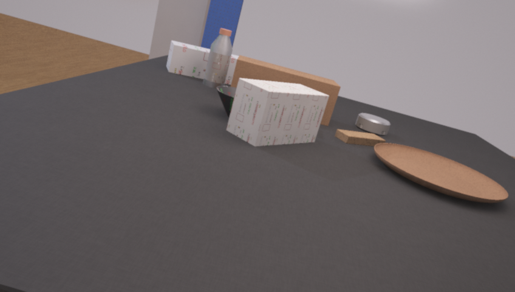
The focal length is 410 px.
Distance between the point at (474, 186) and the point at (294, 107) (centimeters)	40.0
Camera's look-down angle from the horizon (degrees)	17
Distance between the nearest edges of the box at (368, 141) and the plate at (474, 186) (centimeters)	3.3
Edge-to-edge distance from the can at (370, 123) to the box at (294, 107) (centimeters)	27.5
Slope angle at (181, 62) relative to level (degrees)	90
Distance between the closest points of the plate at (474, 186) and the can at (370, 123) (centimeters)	13.6
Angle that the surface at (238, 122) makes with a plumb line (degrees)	0
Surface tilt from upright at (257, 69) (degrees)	0
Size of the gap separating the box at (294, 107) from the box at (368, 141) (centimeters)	9.7
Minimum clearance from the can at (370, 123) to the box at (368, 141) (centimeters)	7.7
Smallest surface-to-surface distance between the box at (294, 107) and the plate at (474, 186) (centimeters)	11.6
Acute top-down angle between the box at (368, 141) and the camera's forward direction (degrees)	59
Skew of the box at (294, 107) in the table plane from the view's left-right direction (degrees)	45
